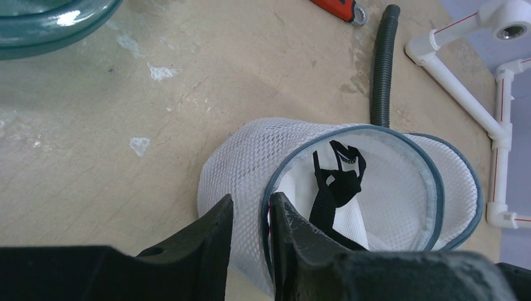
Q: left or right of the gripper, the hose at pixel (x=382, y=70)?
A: right
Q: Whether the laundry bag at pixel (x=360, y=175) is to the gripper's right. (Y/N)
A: Y
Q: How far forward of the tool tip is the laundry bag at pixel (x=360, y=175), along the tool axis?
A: Roughly 60 millimeters.
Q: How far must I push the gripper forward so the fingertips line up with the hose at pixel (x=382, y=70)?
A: Something like 266 millimeters.
